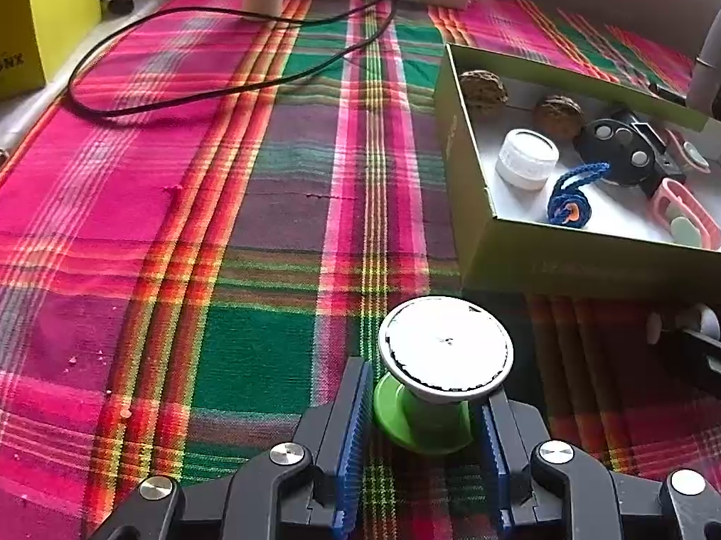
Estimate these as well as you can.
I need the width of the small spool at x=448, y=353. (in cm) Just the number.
2.7
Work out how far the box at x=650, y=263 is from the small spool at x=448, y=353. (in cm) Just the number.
9.5
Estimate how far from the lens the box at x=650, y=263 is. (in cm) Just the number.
15.0
